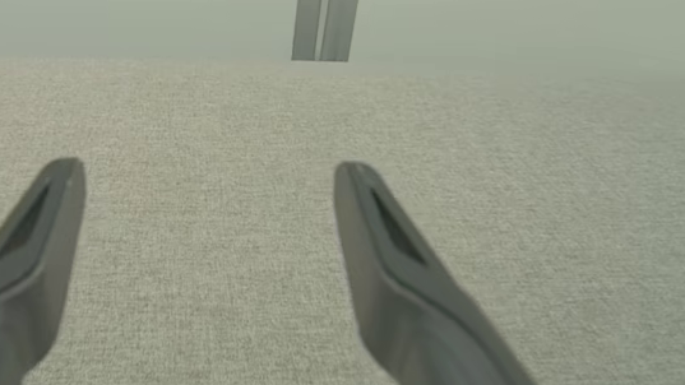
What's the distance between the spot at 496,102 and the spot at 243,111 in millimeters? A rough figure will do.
I'd say 189 millimeters.
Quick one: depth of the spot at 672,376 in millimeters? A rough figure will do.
Estimated at 287 millimeters.
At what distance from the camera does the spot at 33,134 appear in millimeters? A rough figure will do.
Around 353 millimeters.
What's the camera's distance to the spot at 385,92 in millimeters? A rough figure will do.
479 millimeters from the camera.
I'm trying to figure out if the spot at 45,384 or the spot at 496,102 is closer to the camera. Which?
The spot at 45,384 is closer.
